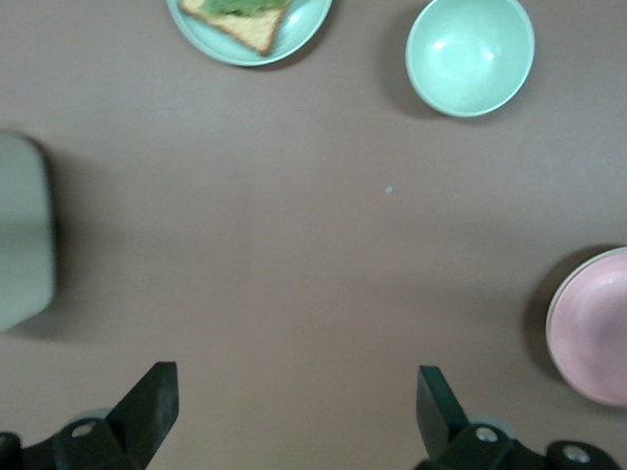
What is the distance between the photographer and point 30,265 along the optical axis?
0.518m

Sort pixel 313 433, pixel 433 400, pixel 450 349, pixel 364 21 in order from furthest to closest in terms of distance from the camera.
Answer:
pixel 313 433 → pixel 450 349 → pixel 364 21 → pixel 433 400

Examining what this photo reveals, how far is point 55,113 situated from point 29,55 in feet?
0.250

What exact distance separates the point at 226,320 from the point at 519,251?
403mm

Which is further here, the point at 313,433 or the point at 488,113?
the point at 313,433

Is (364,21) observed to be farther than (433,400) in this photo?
Yes

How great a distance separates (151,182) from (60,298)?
8.70 inches

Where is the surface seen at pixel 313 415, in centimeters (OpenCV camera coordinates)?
(0.0, 26.1, 58.4)

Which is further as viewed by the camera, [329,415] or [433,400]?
[329,415]

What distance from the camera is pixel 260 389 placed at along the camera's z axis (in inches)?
22.99

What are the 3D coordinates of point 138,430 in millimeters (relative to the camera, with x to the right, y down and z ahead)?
(-52, 59, 122)

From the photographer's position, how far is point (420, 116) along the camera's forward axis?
49.9cm

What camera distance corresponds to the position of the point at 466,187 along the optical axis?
51.0 cm

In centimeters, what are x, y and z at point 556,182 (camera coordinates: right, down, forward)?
(30.4, -6.7, 49.9)

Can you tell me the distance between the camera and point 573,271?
51.6cm

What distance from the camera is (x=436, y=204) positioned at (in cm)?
51.7

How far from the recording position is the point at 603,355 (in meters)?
0.508

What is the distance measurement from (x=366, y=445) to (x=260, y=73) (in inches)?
20.93

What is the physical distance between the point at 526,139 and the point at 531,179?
0.168ft

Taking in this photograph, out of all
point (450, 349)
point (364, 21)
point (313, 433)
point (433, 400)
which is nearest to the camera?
point (433, 400)

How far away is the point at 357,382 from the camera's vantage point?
0.569m

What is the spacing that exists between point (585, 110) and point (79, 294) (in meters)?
0.709

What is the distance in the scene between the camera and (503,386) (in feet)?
1.811
